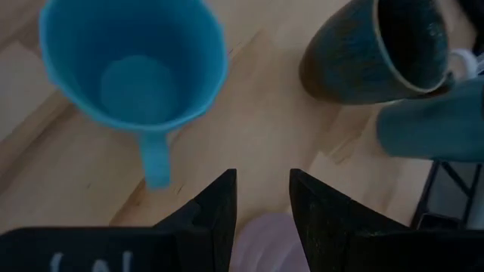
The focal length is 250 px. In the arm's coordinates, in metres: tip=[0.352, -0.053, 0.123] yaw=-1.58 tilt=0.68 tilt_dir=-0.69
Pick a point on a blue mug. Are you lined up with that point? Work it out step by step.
Blue mug: pixel (134, 52)
Going straight down, the gripper lands at: (191, 180)
Gap right in the image ≈ -0.056 m
Gap up in the image ≈ 0.104 m
Image right, in the arm's axes = (cos(yaw), sin(yaw)) = (cos(-1.58), sin(-1.58)) = (-0.009, -1.000)
Image up, in the arm's axes = (-sin(yaw), cos(yaw)) = (1.000, -0.009)
Move = gap right · image right + gap up · image up = -0.056 · (-0.009, -1.000) + 0.104 · (1.000, -0.009) = (0.105, 0.055) m
New position = tip + move = (0.352, -0.053) + (0.105, 0.055) = (0.457, 0.002) m
Length of the move = √(0.105² + 0.055²) = 0.119 m
Lined up (within 0.02 m)? 0.119 ≥ 0.02, so no
